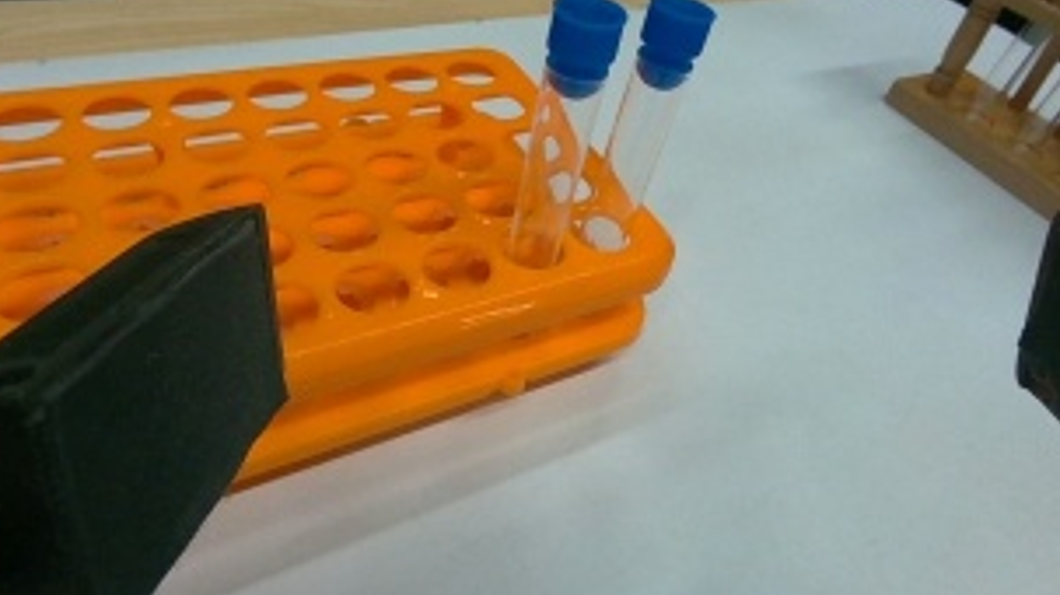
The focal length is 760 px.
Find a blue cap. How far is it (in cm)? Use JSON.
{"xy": [676, 22], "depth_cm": 17.6}
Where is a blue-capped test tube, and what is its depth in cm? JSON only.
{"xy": [585, 33], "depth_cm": 15.9}
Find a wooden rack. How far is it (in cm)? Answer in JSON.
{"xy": [1058, 176], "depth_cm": 37.5}
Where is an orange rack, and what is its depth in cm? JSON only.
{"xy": [1, 187], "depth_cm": 18.9}
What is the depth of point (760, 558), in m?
0.20
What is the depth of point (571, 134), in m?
0.18
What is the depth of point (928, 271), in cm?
31.7
